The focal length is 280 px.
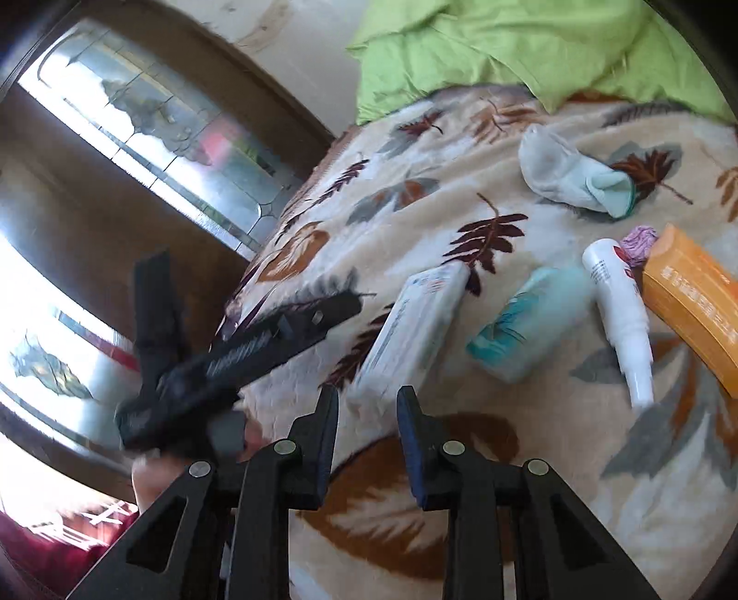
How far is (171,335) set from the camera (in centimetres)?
13.0

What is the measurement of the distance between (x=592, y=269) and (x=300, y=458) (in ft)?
0.579

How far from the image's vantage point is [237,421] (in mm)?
151

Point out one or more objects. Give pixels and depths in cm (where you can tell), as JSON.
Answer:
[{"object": "white carton", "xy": [410, 323]}, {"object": "small pink wad", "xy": [639, 242]}, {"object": "grey-white sock", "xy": [567, 177], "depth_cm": 14.8}, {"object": "white tube", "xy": [618, 314]}, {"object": "teal packet", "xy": [526, 323]}, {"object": "orange box", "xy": [696, 300]}]

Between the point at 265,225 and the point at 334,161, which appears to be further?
the point at 265,225

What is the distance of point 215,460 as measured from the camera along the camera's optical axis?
0.450ft

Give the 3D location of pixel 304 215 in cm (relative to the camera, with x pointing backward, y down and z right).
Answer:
(-47.9, -18.5, -10.8)

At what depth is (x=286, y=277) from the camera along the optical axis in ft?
1.270

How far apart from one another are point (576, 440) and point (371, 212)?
314mm

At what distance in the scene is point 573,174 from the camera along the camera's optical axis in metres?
0.144

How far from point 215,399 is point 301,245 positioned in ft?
1.038

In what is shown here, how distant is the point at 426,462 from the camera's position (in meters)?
0.075

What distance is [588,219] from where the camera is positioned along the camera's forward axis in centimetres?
15.3

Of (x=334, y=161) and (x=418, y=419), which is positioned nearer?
(x=418, y=419)

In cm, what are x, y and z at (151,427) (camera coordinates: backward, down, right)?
(-10.6, 5.5, -10.8)

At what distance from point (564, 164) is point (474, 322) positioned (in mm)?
143

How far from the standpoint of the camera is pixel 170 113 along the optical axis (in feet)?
1.845

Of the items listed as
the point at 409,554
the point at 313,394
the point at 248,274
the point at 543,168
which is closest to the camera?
the point at 409,554
